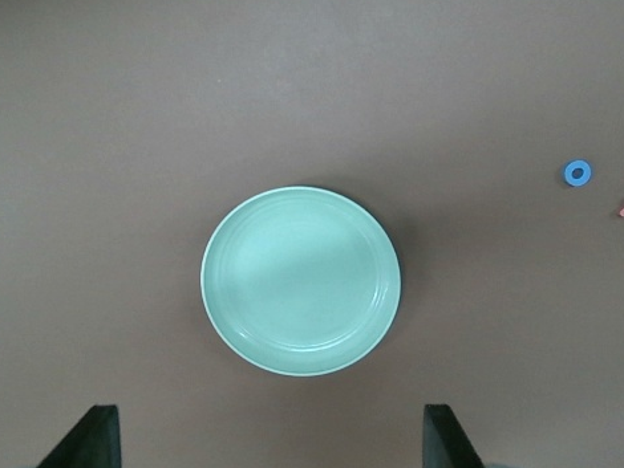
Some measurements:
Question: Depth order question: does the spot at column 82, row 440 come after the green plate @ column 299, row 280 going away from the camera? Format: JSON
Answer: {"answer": false}

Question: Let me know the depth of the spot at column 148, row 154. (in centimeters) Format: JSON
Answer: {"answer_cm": 50.7}

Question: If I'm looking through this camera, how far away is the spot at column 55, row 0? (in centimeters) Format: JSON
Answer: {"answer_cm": 47.6}

